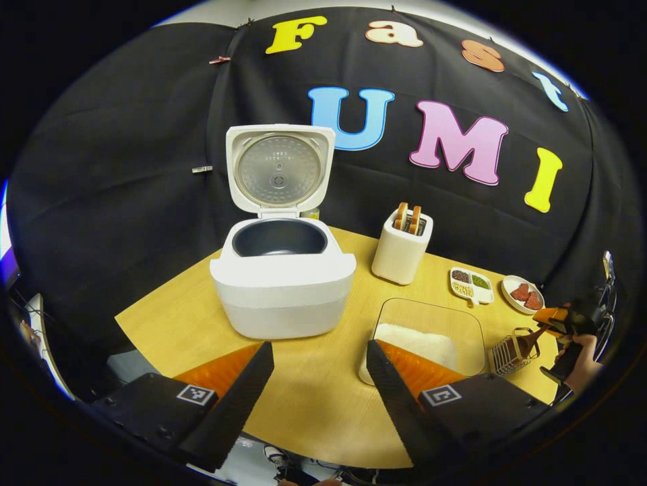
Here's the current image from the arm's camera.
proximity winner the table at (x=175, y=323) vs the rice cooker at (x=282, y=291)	the rice cooker
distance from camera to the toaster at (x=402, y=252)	19.9 inches
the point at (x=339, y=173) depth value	30.8 inches
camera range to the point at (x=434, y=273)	24.4 inches
